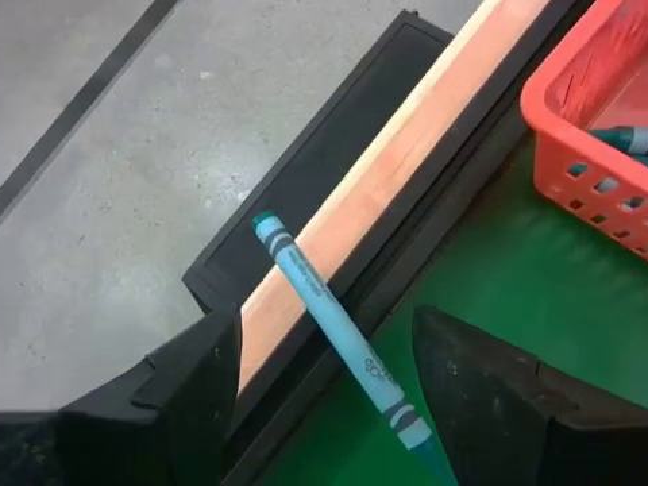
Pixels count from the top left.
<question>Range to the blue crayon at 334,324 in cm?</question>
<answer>12.8 centimetres</answer>
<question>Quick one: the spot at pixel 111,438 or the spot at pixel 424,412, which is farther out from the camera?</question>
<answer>the spot at pixel 424,412</answer>
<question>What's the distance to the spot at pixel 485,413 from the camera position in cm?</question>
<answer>7.6 centimetres</answer>
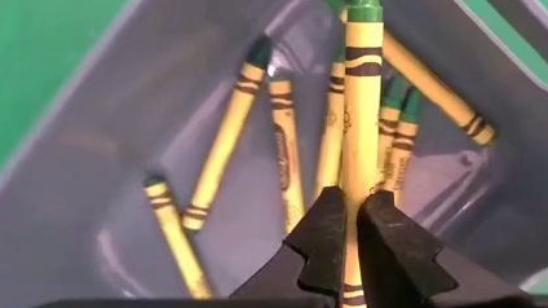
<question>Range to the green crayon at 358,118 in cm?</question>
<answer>9.5 centimetres</answer>
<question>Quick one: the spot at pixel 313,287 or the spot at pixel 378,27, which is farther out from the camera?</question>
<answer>the spot at pixel 378,27</answer>
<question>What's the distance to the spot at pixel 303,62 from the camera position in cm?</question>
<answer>16.9 centimetres</answer>
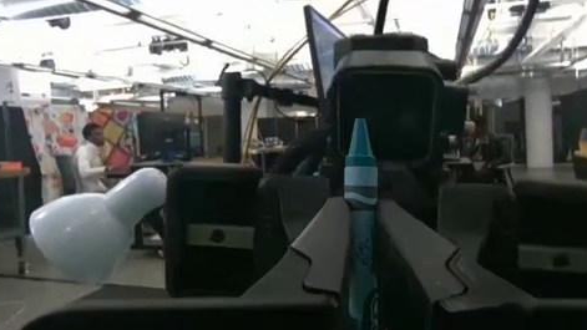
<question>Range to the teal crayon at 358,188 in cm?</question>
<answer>10.1 centimetres</answer>
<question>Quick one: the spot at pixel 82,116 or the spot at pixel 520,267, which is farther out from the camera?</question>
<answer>the spot at pixel 82,116</answer>
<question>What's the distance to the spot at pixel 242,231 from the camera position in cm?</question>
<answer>17.8 centimetres</answer>
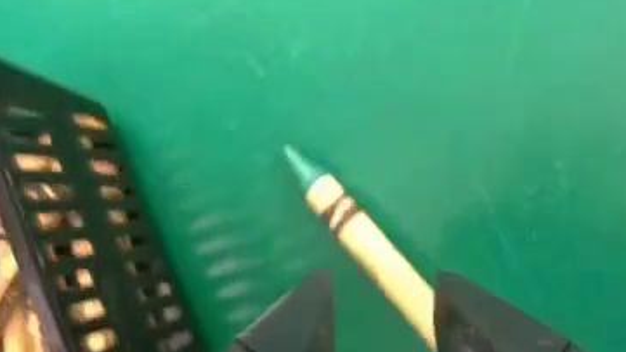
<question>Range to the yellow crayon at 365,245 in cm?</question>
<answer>13.0 centimetres</answer>
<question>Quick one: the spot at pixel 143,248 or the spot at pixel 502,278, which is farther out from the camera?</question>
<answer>the spot at pixel 143,248</answer>
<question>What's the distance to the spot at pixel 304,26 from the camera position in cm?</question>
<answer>14.0 centimetres</answer>
